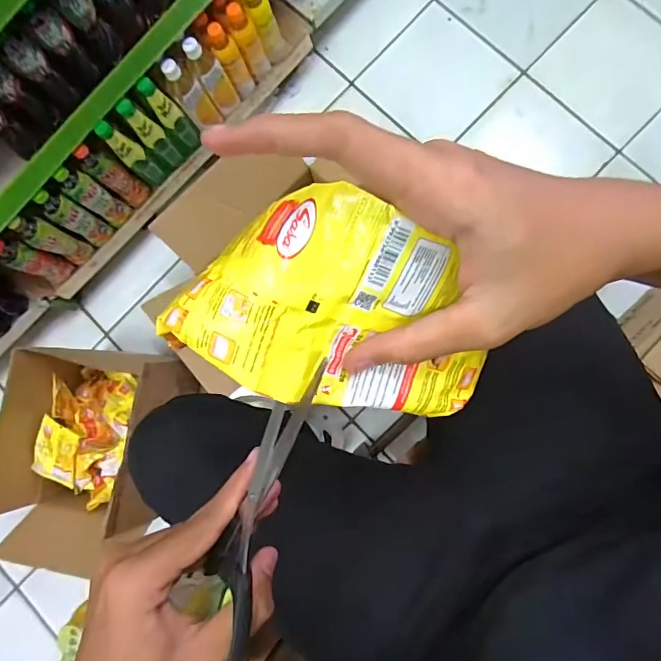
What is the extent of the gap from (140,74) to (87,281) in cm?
51.0

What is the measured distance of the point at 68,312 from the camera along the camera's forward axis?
1159 millimetres

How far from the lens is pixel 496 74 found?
3.849ft

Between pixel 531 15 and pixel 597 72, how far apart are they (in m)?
0.238

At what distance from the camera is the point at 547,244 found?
0.171m

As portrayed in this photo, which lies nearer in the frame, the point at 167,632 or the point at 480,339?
the point at 480,339

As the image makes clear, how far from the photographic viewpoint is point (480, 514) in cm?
41.4

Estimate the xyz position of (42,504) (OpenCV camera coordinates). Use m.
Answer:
(-0.624, 0.377, 0.963)

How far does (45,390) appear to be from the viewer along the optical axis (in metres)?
0.938

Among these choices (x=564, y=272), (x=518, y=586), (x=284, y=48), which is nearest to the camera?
(x=564, y=272)

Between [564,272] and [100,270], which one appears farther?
[100,270]

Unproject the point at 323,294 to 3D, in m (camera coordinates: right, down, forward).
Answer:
(-0.003, -0.016, 0.190)

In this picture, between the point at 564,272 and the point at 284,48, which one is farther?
the point at 284,48

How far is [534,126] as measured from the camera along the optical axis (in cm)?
112.0

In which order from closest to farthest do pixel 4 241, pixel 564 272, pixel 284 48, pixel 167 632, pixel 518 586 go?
pixel 564 272
pixel 167 632
pixel 518 586
pixel 4 241
pixel 284 48

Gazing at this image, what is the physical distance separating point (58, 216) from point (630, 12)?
1412mm

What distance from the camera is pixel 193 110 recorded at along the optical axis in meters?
0.976

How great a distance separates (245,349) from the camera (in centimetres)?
19.6

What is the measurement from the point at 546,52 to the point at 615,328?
982 millimetres

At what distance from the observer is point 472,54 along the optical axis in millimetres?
1180

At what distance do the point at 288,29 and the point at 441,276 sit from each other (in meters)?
1.095

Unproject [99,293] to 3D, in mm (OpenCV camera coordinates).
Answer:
(-624, -101, 1198)

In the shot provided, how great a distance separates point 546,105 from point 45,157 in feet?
3.678
